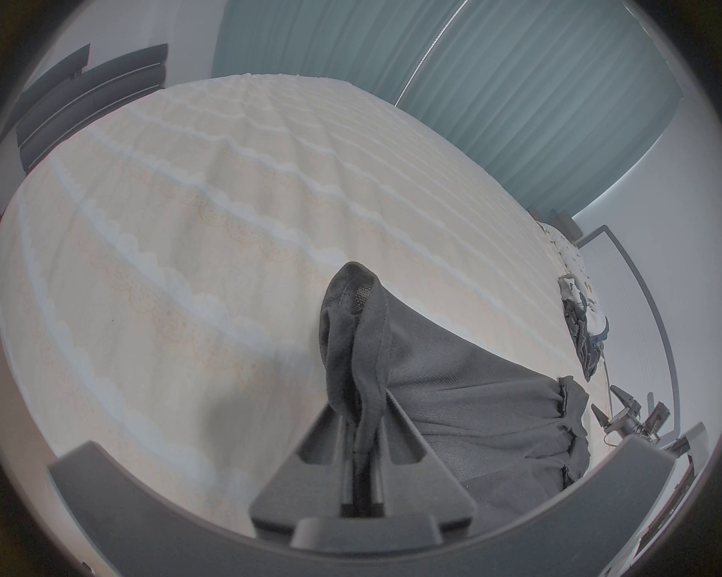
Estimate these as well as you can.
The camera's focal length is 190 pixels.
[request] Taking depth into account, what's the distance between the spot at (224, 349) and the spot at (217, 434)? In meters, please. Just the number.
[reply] 0.044
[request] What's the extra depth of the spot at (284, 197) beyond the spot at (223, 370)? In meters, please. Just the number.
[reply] 0.073
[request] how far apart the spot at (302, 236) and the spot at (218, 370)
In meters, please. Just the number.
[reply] 0.107
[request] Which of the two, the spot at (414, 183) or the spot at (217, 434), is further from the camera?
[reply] spot at (414, 183)
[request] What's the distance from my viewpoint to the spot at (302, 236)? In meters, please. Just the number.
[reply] 0.144
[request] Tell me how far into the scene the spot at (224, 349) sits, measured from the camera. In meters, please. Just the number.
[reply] 0.088
